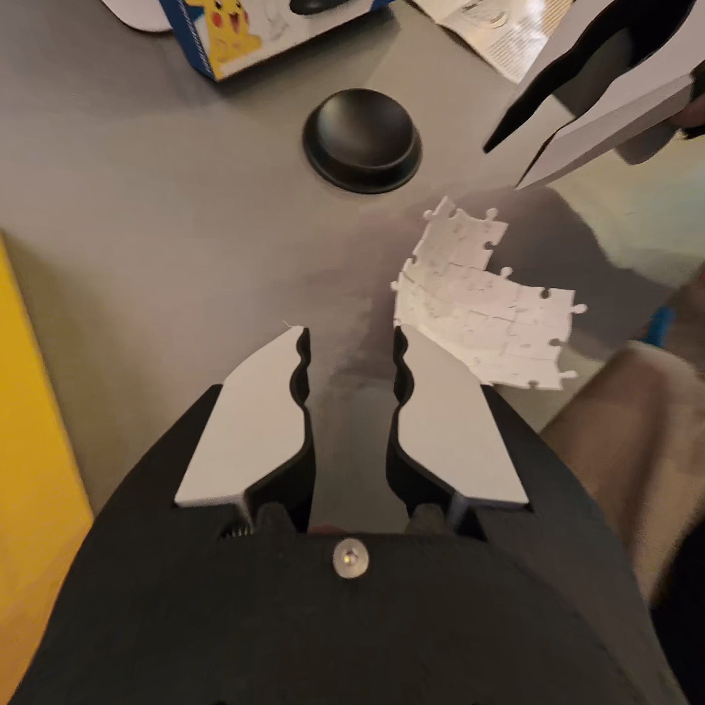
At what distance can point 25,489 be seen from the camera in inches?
5.08

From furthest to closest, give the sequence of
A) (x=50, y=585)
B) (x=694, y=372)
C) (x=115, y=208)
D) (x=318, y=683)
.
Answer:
(x=694, y=372) → (x=115, y=208) → (x=50, y=585) → (x=318, y=683)

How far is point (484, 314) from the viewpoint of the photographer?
0.648 ft

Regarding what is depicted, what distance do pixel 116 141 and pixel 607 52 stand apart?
30.1cm

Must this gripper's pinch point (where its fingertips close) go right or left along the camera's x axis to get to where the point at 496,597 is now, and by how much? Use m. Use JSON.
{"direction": "right", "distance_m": 0.021}

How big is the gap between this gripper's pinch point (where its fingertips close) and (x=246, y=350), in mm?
76

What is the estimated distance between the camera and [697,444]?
0.632ft

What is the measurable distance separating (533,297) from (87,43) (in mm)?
372

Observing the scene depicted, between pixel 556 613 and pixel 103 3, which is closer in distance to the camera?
pixel 556 613

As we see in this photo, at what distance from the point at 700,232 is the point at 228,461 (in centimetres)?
37.3

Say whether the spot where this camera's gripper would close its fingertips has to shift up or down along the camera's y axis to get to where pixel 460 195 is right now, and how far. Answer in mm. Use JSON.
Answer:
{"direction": "up", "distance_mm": 109}

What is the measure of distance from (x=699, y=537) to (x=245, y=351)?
11.46 inches

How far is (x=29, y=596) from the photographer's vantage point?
0.12 metres

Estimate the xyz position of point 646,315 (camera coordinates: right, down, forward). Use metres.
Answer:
(0.214, -0.027, 0.215)

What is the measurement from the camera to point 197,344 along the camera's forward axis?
17.9cm

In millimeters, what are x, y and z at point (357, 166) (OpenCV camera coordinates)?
(3, -130, 207)

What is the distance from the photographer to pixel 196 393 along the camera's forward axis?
173 millimetres

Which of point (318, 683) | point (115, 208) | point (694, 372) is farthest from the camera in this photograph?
point (694, 372)

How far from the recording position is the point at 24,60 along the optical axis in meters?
0.21

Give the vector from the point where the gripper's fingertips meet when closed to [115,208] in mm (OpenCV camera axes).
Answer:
(-156, -85, 52)

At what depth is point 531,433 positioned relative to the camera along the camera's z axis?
7.6cm

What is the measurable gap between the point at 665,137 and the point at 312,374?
22.4cm

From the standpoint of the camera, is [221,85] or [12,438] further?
[221,85]

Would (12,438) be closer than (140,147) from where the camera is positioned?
Yes

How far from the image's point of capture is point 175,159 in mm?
207

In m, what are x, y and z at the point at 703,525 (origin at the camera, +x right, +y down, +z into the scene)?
(0.210, 0.104, 0.177)

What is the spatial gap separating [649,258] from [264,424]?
0.31 metres
